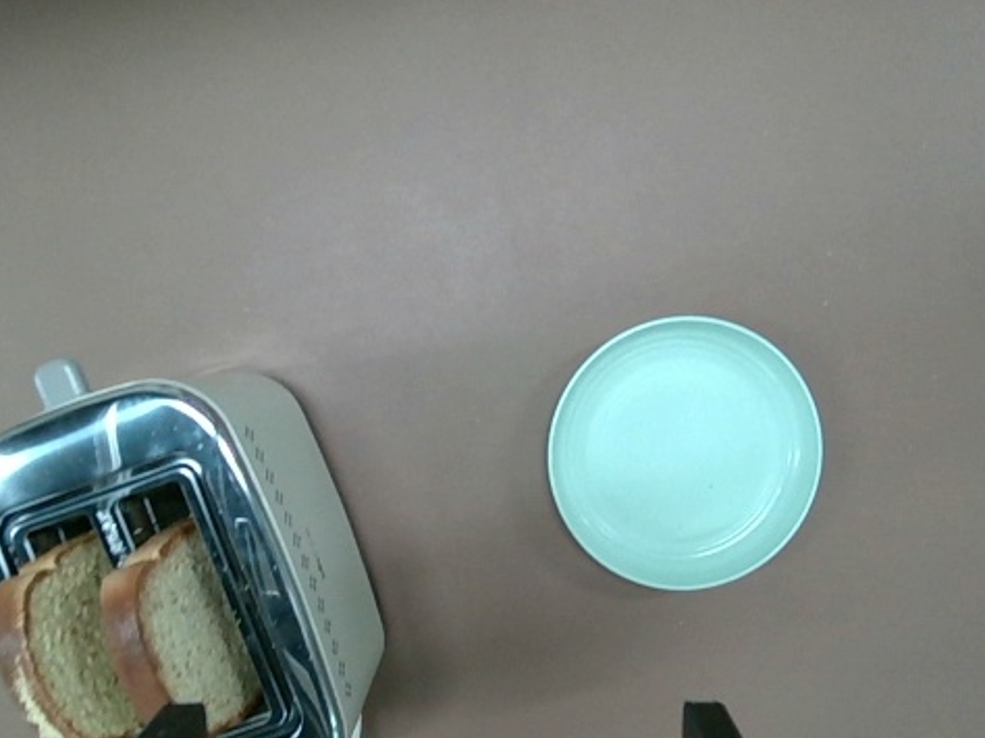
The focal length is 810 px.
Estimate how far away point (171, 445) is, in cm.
41.6
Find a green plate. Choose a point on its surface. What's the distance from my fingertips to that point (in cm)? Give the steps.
Where the fingertips would meet: pixel (448, 718), depth ≈ 16.4 cm
Green plate: pixel (684, 441), depth ≈ 59.6 cm
Forward = object depth - fingertip depth = 59.6 - 16.4 = 43.2 cm
Right of the fingertips ≈ 14.8 cm
Down from the fingertips ≈ -4.2 cm
Straight-line distance = √(forward² + right² + down²) = √(43.2² + 14.8² + (-4.2)²) = 45.9 cm
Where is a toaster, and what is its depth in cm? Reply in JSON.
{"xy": [121, 462], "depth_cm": 41.6}
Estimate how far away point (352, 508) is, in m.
0.60
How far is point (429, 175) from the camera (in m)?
0.58
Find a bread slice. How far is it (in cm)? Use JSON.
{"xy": [46, 633], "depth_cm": 39.2}
